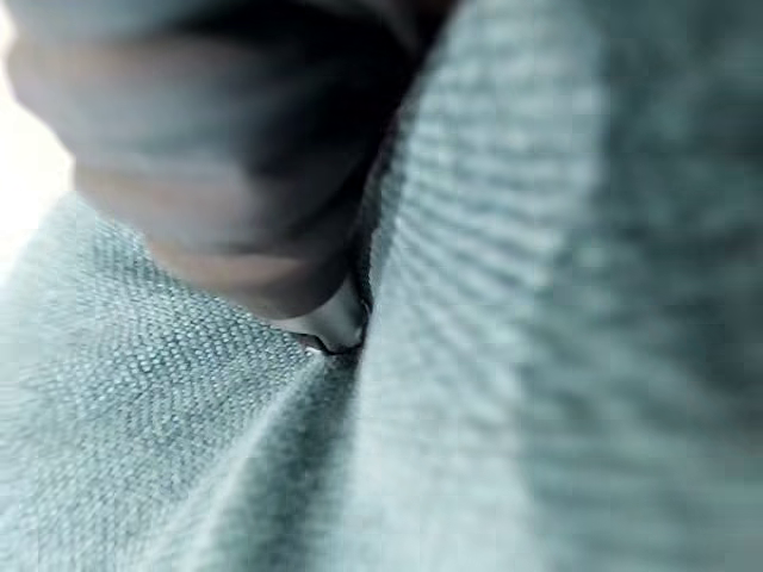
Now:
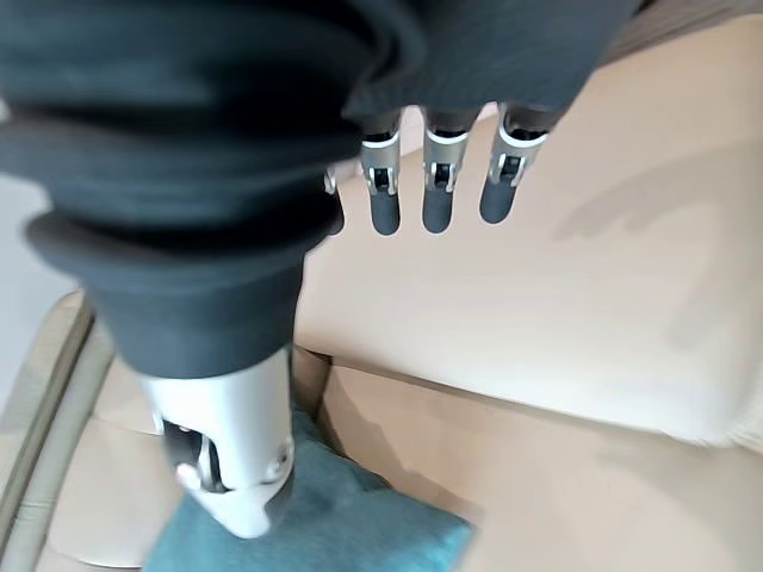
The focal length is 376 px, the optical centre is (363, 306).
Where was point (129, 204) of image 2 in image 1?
moved
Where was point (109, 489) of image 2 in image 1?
out of view
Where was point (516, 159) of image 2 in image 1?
moved
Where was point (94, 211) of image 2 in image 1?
moved
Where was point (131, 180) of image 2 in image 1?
moved
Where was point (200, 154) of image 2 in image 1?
moved
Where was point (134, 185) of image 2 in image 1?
moved
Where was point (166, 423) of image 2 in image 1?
on the gripper
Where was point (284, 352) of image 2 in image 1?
on the gripper
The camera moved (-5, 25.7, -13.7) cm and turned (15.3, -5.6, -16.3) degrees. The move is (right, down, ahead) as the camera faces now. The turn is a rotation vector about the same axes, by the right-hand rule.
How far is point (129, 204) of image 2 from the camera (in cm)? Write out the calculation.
In image 1: it moved, so can't triangulate
Depth by eye ≈ 4.5 cm
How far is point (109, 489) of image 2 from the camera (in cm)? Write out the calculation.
In image 1: out of view, so can't triangulate
Depth by eye ≈ 58.9 cm
